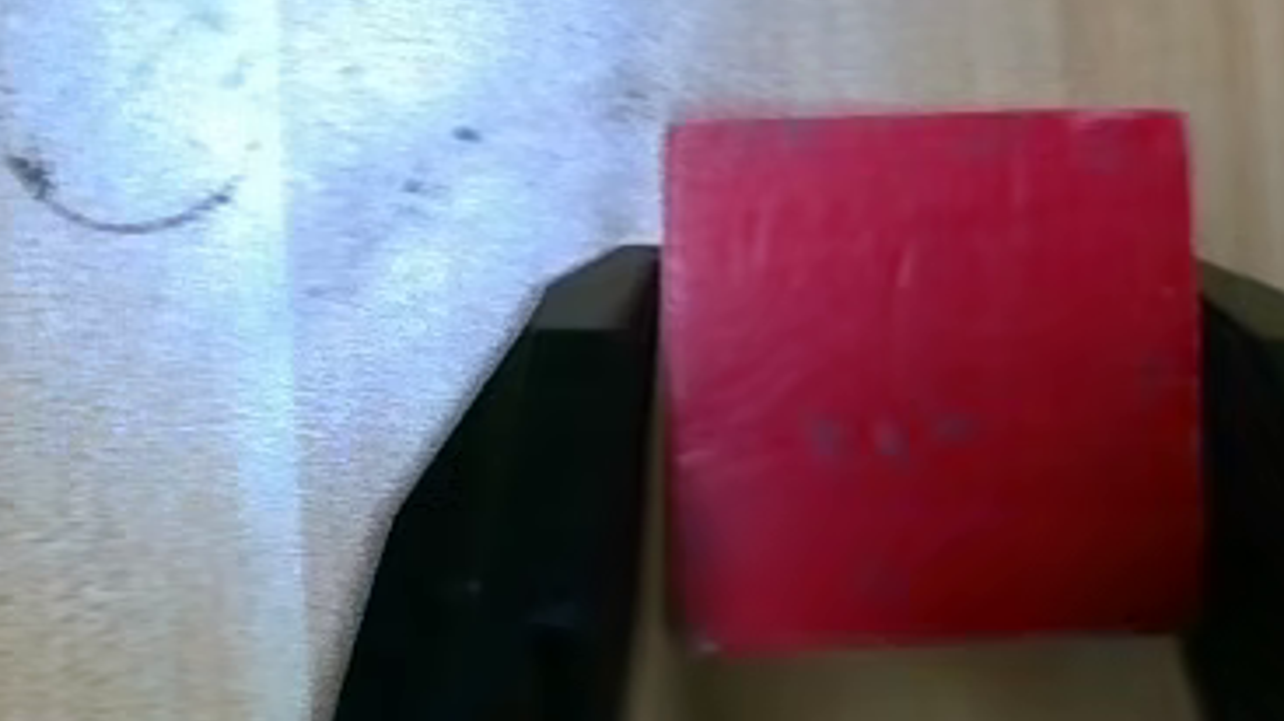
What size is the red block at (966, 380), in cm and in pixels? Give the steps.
Actual size: about 4.1 cm
Edge pixels: (670, 388), (1199, 374)
Size in pixels = sqrt((1199 - 670)^2 + (388 - 374)^2) = 529 px
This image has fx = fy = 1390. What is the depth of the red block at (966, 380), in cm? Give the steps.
Distance = focal length * actual size / size in pixels = 1390 * 4.1 / 529 = 10.8 cm
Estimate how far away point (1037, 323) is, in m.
0.11
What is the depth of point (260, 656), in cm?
13.4
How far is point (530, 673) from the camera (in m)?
0.08
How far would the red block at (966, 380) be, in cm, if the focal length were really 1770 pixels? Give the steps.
Distance = focal length * actual size / size in pixels = 1770 * 4.1 / 529 = 13.7 cm
